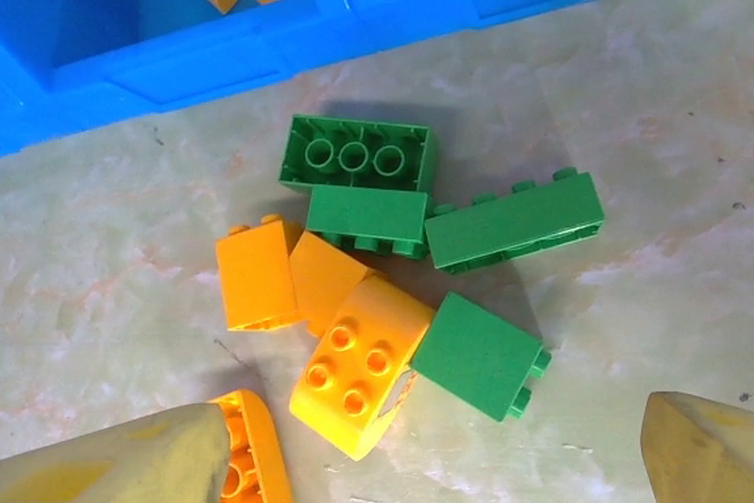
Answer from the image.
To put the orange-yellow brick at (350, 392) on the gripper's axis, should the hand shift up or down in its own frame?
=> down
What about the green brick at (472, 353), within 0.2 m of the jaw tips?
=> Yes.
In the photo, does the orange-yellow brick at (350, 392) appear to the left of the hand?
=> Yes.
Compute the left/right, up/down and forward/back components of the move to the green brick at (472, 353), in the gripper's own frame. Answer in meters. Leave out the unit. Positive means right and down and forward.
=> (0.015, 0.048, 0.079)
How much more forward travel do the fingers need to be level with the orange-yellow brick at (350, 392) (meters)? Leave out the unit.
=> 0.070
